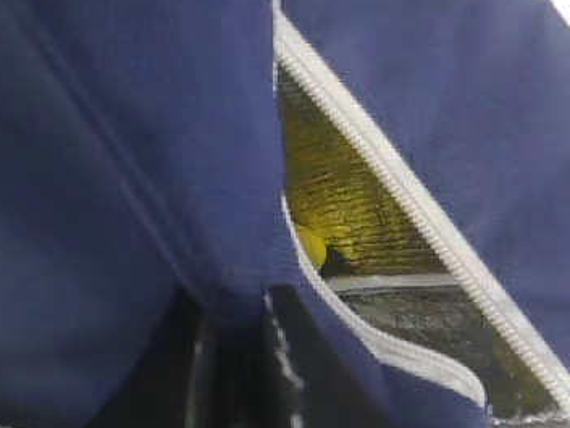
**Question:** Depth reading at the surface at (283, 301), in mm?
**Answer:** 110

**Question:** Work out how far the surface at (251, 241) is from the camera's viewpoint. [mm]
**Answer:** 102

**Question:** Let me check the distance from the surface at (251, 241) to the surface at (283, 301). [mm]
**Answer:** 12

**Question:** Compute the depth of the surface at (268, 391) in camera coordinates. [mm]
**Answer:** 96

